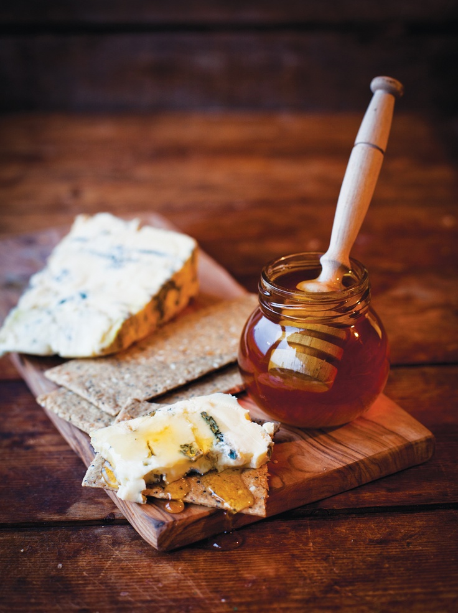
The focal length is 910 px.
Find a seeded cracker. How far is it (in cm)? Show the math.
Pixel: (160, 357)
Edge pixels: (76, 393), (256, 305)
Size in pixels = √((256 − 76)² + (393 − 305)²) = 200 px
Physical size ≈ 9.9 cm
Distance = focal length × physical size / size in pixels = 910 × 9.9 / 200 = 45.0 cm
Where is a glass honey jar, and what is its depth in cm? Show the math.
Pixel: (313, 346)
Edge pixels: (299, 254), (325, 427)
Size in pixels = √((325 − 299)² + (427 − 254)²) = 175 px
Physical size ≈ 7.5 cm
Distance = focal length × physical size / size in pixels = 910 × 7.5 / 175 = 39.0 cm
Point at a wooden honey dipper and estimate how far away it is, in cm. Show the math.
Pixel: (343, 236)
Edge pixels: (303, 385), (388, 76)
Size in pixels = √((388 − 303)² + (385 − 76)²) = 320 px
Physical size ≈ 14.2 cm
Distance = focal length × physical size / size in pixels = 910 × 14.2 / 320 = 40.4 cm
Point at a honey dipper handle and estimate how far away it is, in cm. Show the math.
Pixel: (361, 175)
Edge pixels: (328, 282), (389, 78)
Size in pixels = √((389 − 328)² + (282 − 78)²) = 213 px
Physical size ≈ 9.4 cm
Distance = focal length × physical size / size in pixels = 910 × 9.4 / 213 = 40.2 cm
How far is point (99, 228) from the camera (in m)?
0.551
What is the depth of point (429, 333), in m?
0.509
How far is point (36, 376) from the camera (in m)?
0.458
